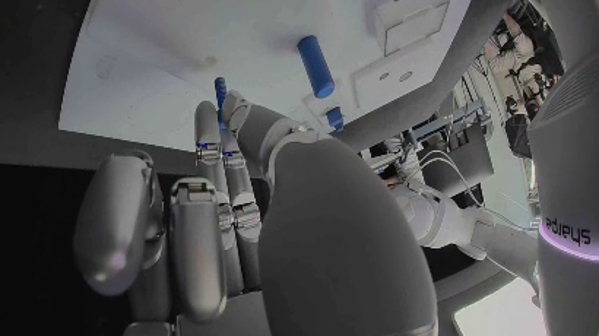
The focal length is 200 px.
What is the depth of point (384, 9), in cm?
12.6
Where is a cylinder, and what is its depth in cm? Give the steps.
Location: (317, 69)
Endpoints: (306, 39), (327, 96)
Size in the image = sqrt((327 - 306)**2 + (96 - 39)**2) = 61 px
Actual size ~ 4.0 cm
Depth = focal length * actual size / size in the image = 200 * 4.0 / 61 = 13.1 cm
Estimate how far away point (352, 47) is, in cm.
17.2
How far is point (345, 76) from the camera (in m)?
0.215
